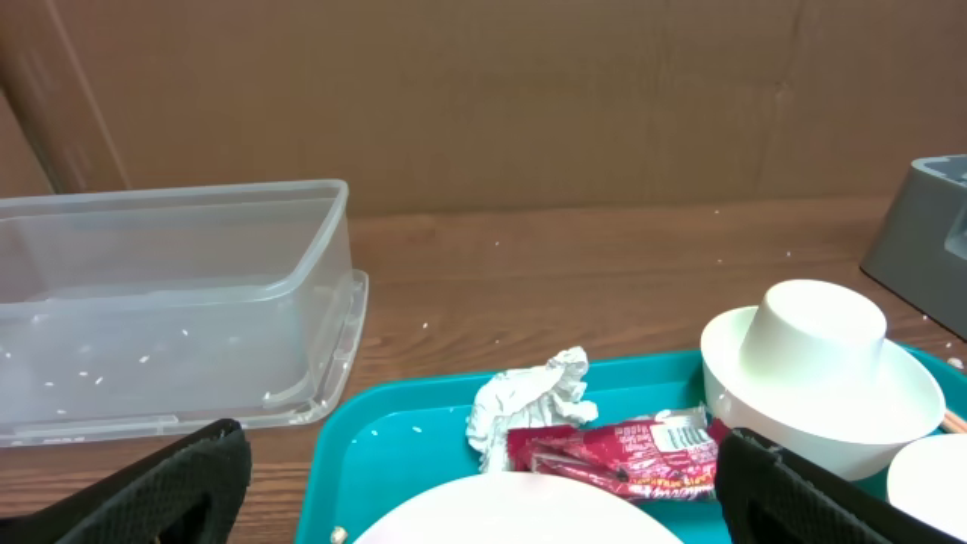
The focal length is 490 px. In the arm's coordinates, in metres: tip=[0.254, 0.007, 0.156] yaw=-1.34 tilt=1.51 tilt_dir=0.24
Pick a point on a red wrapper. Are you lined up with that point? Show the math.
Red wrapper: at (642, 458)
Where the gripper would land if lowered vertically: below the picture
Gap right in the picture ≈ 0.083 m
Gap up in the picture ≈ 0.117 m
Picture right, in the arm's axes = (cos(yaw), sin(yaw)) = (cos(-1.34), sin(-1.34)) = (0.229, -0.973)
Picture up, in the arm's axes = (-sin(yaw), cos(yaw)) = (0.973, 0.229)
Move = gap right × picture right + gap up × picture up = 0.083 × (0.229, -0.973) + 0.117 × (0.973, 0.229) = (0.133, -0.054) m
Goal = tip + move = (0.254, 0.007) + (0.133, -0.054) = (0.387, -0.047) m
Distance to move = √(0.133² + (-0.054)²) = 0.144 m
Lined up (within 0.02 m)? 0.144 ≥ 0.02, so no
